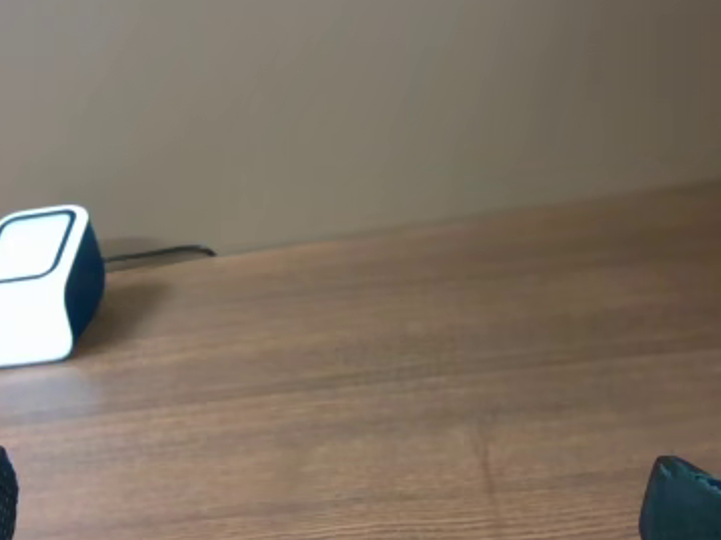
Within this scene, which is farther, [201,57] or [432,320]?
[201,57]

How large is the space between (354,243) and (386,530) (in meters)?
0.333

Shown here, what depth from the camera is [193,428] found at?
40.6 cm

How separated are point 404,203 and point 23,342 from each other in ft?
1.157

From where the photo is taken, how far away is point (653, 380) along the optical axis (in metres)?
0.392

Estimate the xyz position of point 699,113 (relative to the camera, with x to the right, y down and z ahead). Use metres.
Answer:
(0.311, -0.144, 0.604)

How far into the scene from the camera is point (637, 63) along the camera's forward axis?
57.9 centimetres

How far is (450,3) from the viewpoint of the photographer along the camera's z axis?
54.7 cm

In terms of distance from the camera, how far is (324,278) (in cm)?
56.2

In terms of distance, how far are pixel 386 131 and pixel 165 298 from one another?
24.9 cm

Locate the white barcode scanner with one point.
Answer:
(33, 286)

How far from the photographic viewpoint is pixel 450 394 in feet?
1.326

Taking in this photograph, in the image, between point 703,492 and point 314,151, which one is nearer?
point 703,492

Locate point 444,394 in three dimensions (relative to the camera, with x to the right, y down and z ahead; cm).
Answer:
(5.1, 7.6, 40.5)

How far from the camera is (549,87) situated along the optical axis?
585 millimetres

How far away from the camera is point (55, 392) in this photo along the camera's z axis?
46.3 centimetres

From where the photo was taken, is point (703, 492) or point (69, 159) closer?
point (703, 492)

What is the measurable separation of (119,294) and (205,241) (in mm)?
97
